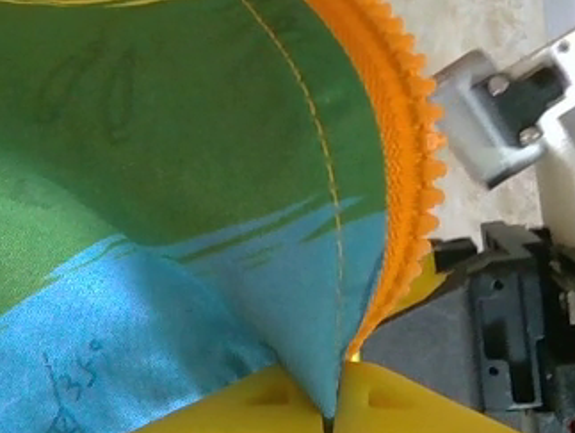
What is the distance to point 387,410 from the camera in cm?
7.9

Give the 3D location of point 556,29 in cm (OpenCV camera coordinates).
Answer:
(27.0, -18.7, 67.3)

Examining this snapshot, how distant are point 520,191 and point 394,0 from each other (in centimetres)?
25.3

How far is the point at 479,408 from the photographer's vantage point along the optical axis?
207 mm

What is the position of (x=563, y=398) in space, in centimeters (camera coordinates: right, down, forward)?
(7.5, 4.9, 19.1)

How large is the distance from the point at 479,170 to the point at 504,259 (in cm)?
3.0

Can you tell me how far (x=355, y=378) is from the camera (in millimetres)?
86

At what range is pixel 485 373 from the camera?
20.5cm

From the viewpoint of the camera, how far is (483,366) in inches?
8.07

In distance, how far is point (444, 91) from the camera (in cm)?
21.3

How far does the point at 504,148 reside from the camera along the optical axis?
0.697ft

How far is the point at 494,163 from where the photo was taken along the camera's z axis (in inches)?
8.48
